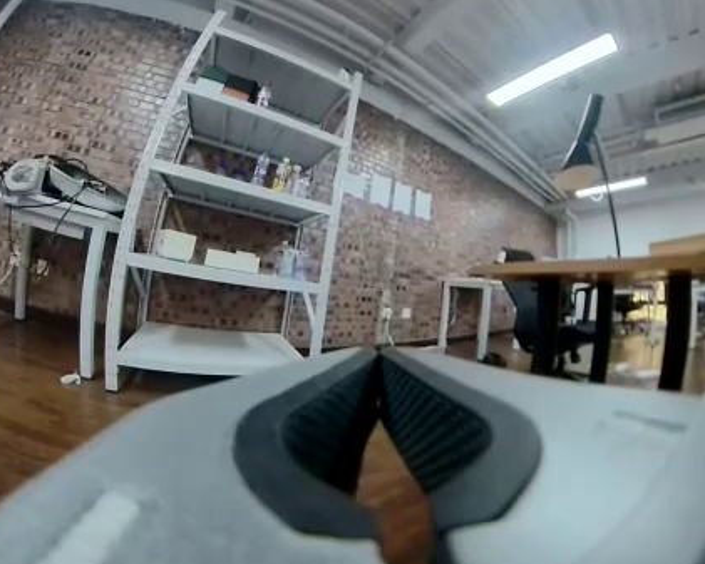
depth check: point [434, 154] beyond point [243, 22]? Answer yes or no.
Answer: Yes
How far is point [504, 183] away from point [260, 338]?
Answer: About 3.51 m
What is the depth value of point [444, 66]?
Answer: About 1.76 m
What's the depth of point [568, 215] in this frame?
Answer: About 3.45 m
